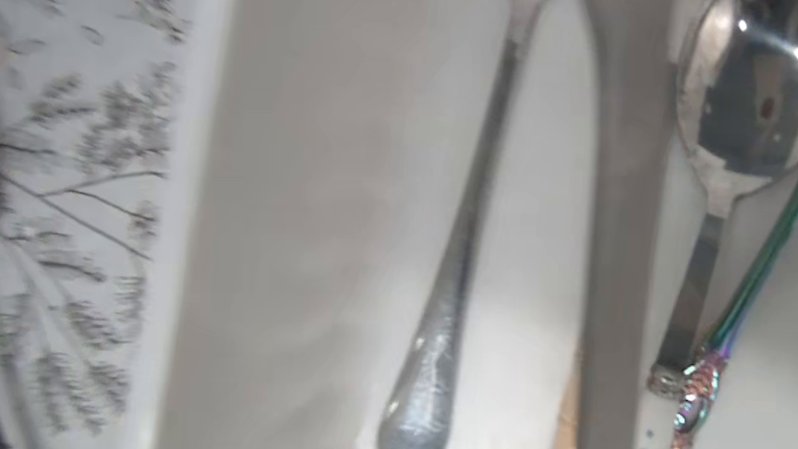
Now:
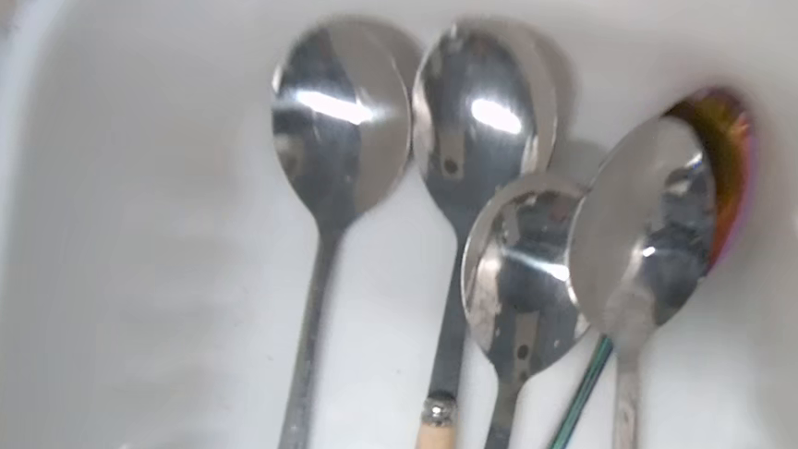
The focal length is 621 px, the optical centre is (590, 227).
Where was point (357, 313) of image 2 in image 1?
[545, 96]
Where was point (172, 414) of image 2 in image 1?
[360, 165]
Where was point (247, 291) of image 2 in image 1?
[433, 55]
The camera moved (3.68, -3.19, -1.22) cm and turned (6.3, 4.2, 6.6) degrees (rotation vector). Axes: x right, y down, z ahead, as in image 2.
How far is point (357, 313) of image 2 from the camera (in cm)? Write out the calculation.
In image 1: (545, 96)
Lens distortion: small, but non-square pixels can throw off triangulation
Depth ≈ 16.3 cm
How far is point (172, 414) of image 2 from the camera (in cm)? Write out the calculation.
In image 1: (360, 165)
Lens distortion: small, but non-square pixels can throw off triangulation
Depth ≈ 14.4 cm
